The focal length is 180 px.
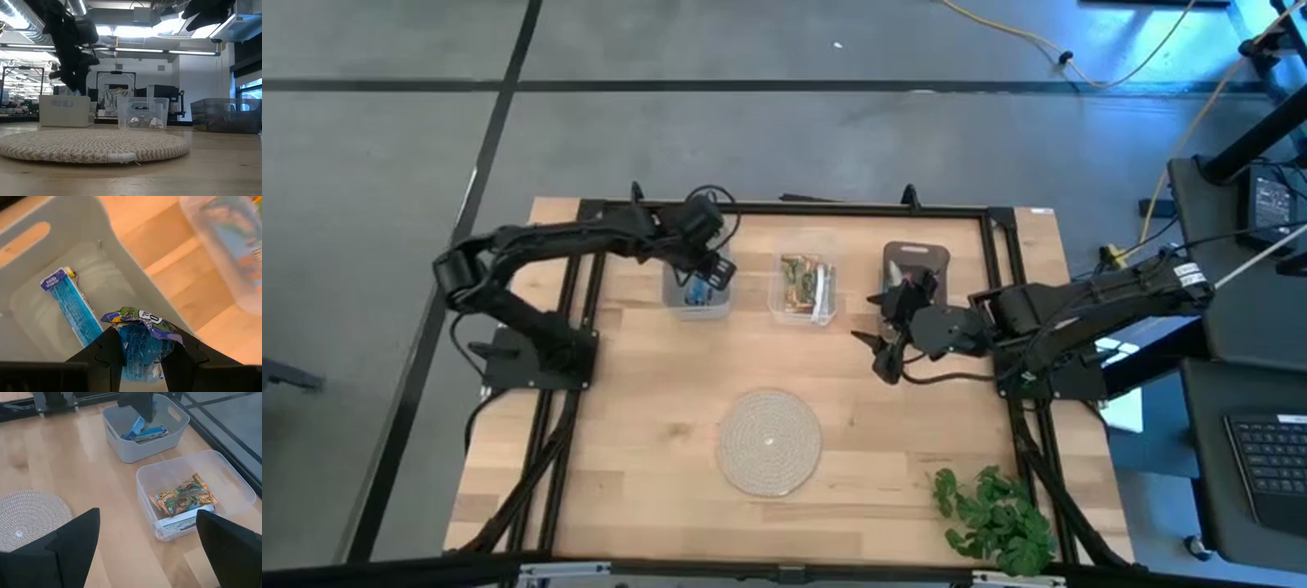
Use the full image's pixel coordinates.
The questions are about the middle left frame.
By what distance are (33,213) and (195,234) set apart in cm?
18.5

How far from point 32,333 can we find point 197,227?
22.9cm

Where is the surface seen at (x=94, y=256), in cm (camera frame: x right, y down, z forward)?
(-4.3, -4.4, 20.2)

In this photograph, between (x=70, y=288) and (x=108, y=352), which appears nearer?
(x=108, y=352)

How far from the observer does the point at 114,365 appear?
70mm

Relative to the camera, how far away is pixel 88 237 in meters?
0.194

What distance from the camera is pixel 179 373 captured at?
7.1 cm

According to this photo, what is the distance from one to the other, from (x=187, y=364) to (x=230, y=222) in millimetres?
207

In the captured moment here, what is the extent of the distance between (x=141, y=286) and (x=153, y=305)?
25mm

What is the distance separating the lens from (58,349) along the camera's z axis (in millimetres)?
179

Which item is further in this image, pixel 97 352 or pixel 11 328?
pixel 11 328

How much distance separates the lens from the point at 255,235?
211 millimetres

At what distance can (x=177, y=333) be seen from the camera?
0.271 feet

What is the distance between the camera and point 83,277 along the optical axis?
0.197 m

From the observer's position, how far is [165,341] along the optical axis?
0.084 meters

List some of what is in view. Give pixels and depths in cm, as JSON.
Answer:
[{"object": "blue granola bar", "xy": [139, 338], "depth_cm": 8.5}]

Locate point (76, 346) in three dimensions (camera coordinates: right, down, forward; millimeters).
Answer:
(-58, 56, 185)

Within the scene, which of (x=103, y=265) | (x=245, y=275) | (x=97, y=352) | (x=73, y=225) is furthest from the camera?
(x=245, y=275)
